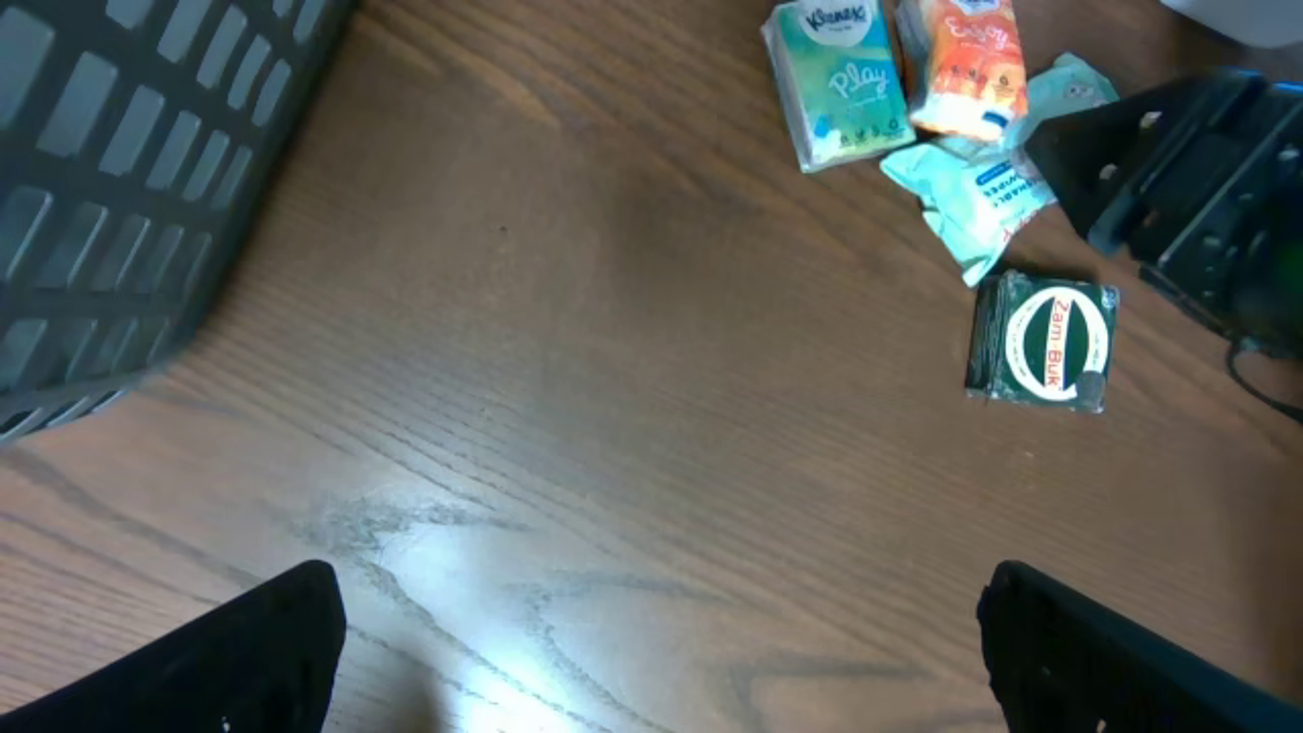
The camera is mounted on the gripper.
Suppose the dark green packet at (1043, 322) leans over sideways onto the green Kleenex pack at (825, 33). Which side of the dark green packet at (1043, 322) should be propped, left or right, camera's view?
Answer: Left.
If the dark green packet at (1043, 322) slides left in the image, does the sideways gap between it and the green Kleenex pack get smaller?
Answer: Yes.
